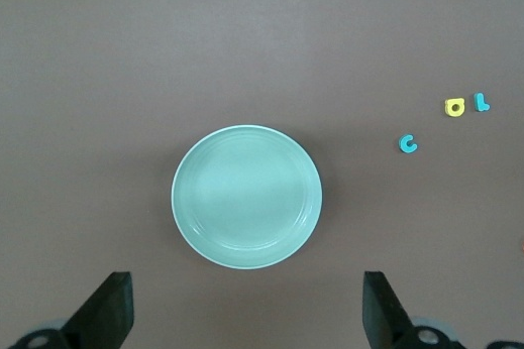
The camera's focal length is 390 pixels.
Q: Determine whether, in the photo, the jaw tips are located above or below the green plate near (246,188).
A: below
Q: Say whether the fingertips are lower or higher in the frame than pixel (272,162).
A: lower
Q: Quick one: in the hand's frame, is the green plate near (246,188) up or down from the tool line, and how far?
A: down: 0.046 m
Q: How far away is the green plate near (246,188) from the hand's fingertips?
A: 0.373 m
